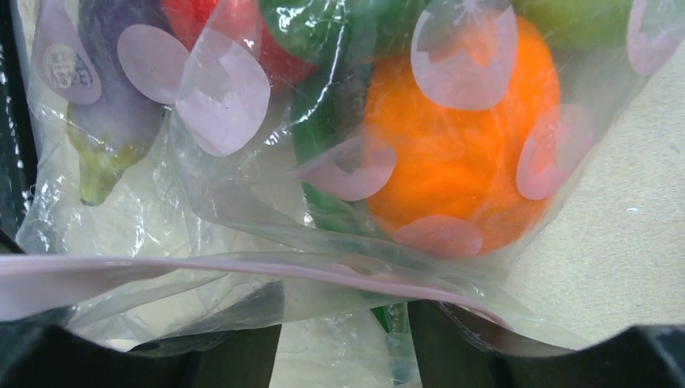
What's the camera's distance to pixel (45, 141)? 8 in
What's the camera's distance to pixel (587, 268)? 6 in
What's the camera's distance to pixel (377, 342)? 7 in
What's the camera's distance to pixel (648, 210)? 6 in
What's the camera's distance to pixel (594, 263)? 6 in
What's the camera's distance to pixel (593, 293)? 6 in
